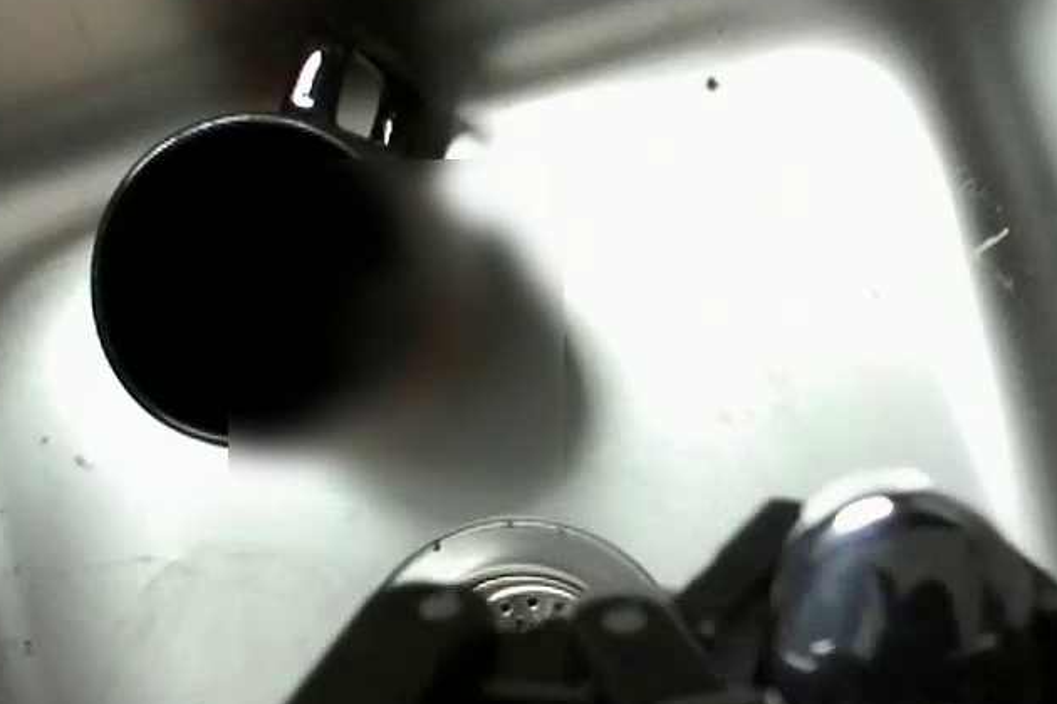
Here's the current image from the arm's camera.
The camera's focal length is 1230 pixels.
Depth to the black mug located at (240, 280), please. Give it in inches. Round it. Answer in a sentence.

Along the camera's viewing axis, the black mug located at (240, 280) is 13 inches out.

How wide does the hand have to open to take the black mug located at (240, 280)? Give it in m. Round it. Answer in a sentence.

Side to side, the width of the black mug located at (240, 280) is about 0.09 meters.

